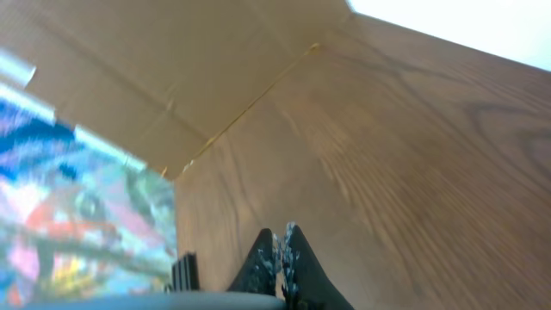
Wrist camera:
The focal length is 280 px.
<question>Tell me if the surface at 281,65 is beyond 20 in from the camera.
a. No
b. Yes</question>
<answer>b</answer>
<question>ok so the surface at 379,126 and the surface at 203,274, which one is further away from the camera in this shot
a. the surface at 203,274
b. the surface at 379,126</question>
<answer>a</answer>
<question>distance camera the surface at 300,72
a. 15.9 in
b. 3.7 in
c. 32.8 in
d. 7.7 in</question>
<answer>c</answer>
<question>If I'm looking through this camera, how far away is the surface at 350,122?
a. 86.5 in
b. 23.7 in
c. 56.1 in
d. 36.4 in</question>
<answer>b</answer>
